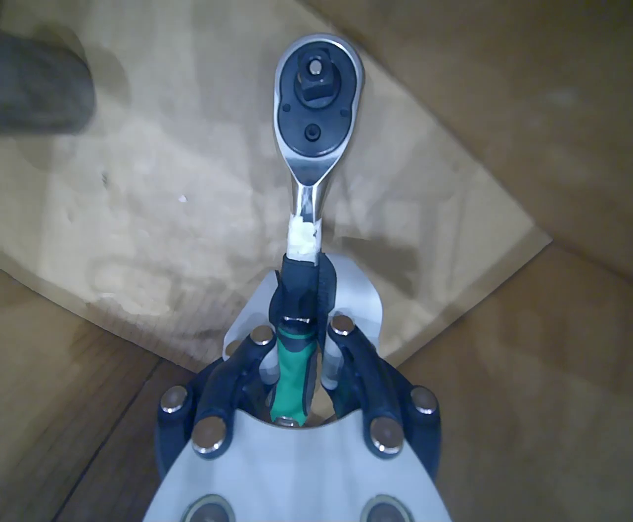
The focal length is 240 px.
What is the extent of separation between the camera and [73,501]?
0.387 feet

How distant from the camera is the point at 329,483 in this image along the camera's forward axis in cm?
6.4

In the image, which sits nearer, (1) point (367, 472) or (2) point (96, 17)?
(1) point (367, 472)

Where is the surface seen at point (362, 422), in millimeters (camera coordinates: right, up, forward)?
(17, -47, 71)

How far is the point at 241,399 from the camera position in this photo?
7.8 cm

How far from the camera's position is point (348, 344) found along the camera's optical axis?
84 mm

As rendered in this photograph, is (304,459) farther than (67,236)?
No

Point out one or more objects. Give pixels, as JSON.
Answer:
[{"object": "green-handled steel ratchet wrench", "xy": [317, 118]}]

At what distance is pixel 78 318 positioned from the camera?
0.178m

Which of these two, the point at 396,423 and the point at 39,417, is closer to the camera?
the point at 396,423

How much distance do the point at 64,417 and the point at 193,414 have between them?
137mm

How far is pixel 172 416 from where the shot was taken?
0.233 feet

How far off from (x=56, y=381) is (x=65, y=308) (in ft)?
0.176

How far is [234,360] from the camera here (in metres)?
0.080

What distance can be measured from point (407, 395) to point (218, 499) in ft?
0.198

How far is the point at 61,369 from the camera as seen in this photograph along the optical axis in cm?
15.5

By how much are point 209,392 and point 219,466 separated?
1.9cm

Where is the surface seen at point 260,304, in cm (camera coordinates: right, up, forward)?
(-2.0, -1.9, 10.8)
